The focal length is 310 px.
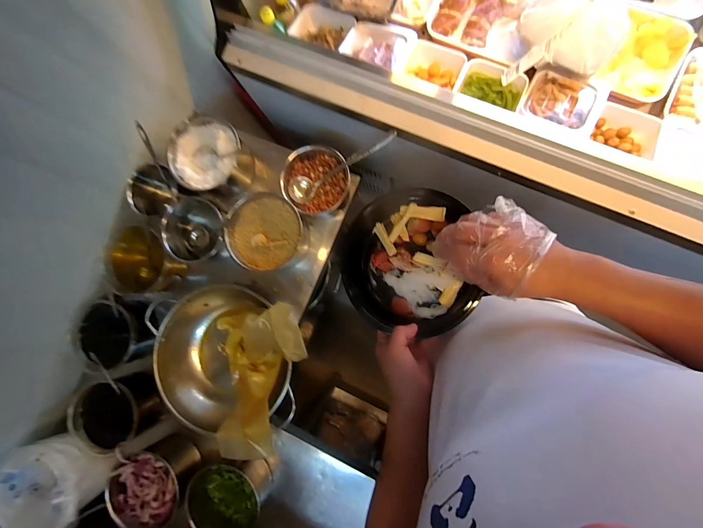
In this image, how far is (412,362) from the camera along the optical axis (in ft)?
1.525

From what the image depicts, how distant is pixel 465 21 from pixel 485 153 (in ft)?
1.497

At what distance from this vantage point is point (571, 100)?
0.732m

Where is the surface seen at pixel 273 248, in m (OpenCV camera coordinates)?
(-0.188, -0.038, 0.750)

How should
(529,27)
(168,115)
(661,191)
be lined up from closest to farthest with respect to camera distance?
(661,191), (529,27), (168,115)

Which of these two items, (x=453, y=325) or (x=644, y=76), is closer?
(x=453, y=325)

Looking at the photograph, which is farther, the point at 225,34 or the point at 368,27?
the point at 368,27

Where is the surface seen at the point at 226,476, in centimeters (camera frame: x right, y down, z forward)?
(-30.6, 52.0, 76.8)

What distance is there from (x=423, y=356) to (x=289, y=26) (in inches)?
35.33

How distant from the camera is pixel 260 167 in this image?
0.845 metres

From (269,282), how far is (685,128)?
105.7cm

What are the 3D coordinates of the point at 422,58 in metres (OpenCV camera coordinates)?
(0.184, -0.531, 0.809)

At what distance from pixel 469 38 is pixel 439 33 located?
80mm

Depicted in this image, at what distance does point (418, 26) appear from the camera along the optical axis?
859mm

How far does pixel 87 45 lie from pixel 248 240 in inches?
18.51

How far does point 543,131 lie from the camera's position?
0.699 metres

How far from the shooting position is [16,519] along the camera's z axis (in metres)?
0.749

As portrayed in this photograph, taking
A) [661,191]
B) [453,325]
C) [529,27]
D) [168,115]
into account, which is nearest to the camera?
[453,325]

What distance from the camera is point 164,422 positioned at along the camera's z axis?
33.06 inches

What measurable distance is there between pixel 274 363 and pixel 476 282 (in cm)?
55.0

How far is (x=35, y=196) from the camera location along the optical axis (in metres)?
0.698

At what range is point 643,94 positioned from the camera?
776mm

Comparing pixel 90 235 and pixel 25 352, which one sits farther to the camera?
pixel 90 235
